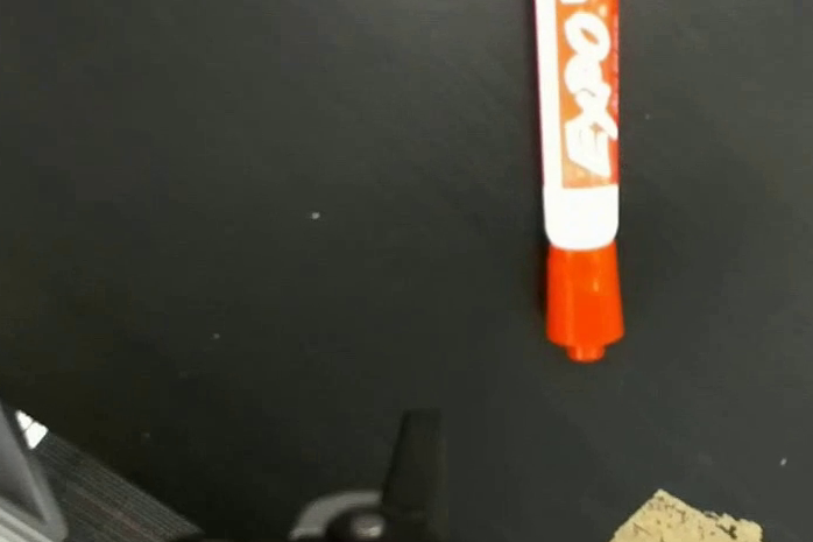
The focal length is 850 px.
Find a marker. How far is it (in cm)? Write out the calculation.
Position in the image: (589, 88)
Endpoints: (542, 143), (618, 141)
Apparent size = sqrt((618 - 542)**2 + (143 - 141)**2) = 76 px
Actual size ~ 1.7 cm
Distance from the camera = focal length * actual size / apparent size = 850 * 1.7 / 76 = 19.0 cm
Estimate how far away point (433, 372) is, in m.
0.22
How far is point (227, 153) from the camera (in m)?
0.20
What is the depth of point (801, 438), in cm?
24.1
